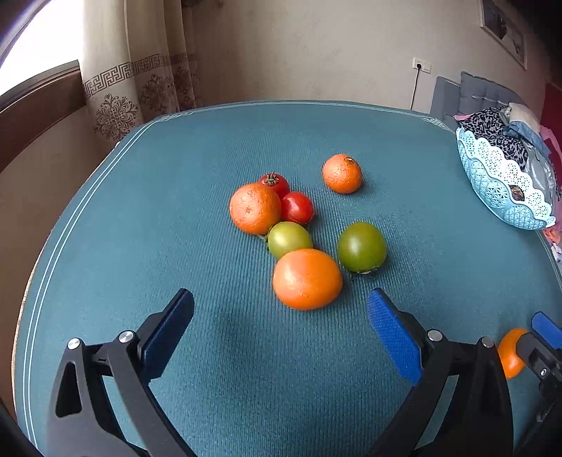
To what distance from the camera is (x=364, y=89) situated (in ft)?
3.83

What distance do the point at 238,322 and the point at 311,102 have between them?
46.4 cm

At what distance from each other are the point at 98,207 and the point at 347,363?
29.4 centimetres

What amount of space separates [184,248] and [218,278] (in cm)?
4.1

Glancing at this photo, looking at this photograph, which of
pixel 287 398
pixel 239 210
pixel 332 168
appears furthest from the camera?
pixel 332 168

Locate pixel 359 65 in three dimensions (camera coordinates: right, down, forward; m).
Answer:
(0.531, -1.088, 1.039)

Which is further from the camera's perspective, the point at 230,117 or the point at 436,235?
the point at 230,117

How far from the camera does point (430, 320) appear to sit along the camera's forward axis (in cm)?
11.9

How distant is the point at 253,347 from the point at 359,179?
0.17 metres

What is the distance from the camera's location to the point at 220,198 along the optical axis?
0.20 m

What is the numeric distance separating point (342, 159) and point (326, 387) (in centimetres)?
18.4

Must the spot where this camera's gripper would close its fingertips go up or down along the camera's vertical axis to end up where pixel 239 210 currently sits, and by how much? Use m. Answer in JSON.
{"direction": "up", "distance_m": 0.049}

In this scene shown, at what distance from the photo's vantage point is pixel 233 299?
13.6 centimetres

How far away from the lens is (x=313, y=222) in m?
0.18

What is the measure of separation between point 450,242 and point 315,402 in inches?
7.23

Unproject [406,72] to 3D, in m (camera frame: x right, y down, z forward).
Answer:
(0.916, -1.131, 1.032)

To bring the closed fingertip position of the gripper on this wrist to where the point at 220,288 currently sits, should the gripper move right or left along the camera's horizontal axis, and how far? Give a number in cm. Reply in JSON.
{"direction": "left", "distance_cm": 4.0}

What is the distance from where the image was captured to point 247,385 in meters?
0.10

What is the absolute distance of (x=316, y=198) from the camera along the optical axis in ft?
0.66

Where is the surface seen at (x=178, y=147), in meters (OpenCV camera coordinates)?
(-0.144, -0.120, 0.273)

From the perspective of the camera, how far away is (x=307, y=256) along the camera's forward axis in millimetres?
121

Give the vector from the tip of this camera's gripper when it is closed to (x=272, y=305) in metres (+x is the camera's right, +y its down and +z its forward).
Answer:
(-0.004, 0.013, 0.004)

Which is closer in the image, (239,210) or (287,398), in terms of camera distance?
(287,398)

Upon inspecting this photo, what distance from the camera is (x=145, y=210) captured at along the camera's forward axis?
19.0cm

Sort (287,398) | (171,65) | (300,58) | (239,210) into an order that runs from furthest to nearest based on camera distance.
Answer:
(300,58), (171,65), (239,210), (287,398)

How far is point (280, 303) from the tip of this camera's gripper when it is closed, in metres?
0.01

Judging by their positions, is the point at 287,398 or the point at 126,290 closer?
the point at 287,398
